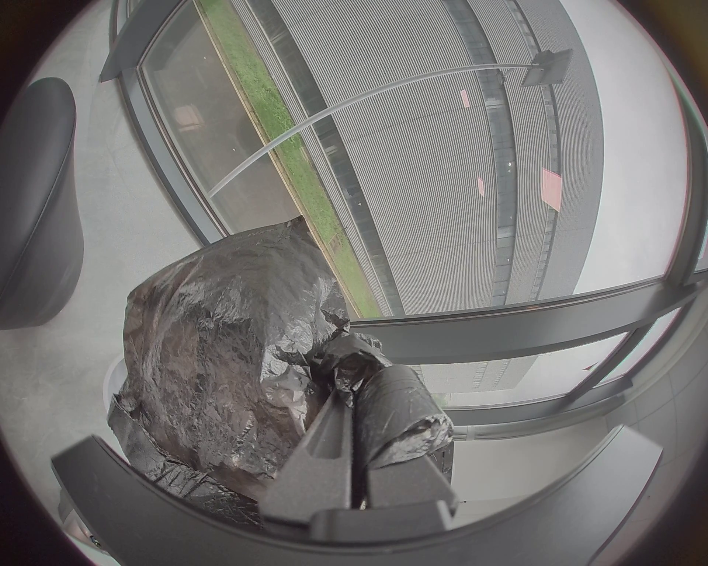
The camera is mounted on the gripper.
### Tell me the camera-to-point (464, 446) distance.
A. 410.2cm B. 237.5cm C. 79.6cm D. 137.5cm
D.

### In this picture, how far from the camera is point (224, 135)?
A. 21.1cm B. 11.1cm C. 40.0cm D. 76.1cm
C.

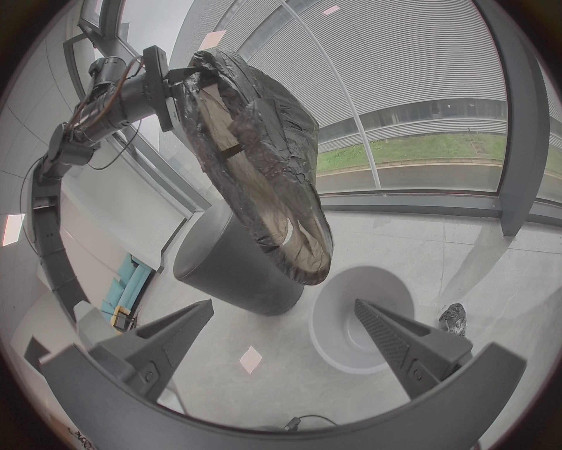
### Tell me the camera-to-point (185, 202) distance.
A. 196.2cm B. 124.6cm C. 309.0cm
C.

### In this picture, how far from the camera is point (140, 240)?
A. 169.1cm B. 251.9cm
B.

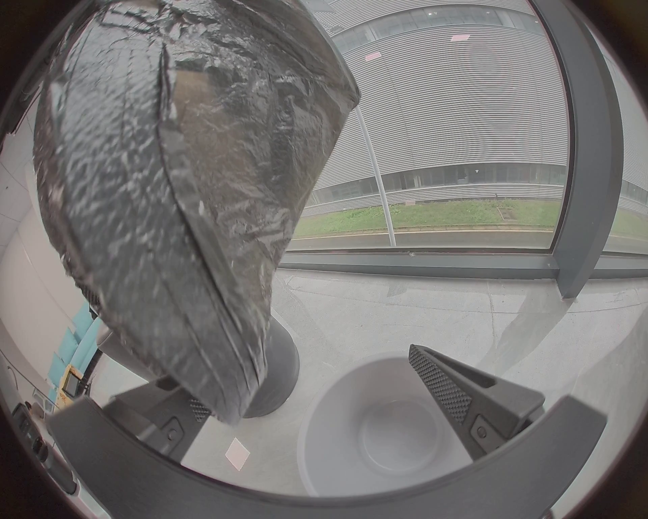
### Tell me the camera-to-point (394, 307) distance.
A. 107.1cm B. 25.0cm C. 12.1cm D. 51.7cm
D.

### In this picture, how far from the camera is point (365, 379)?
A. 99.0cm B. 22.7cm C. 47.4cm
B.

